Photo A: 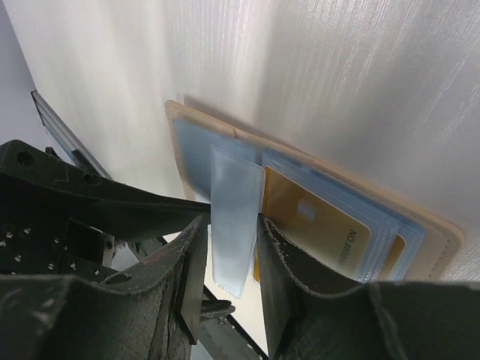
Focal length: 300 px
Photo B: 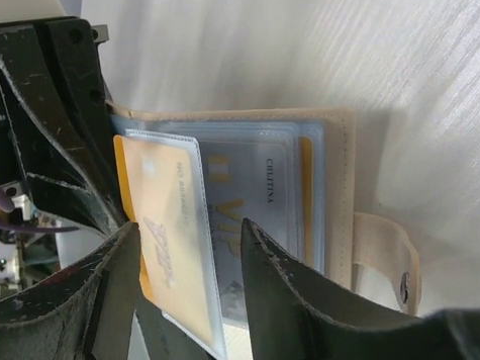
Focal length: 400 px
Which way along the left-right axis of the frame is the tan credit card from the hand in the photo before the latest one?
Right
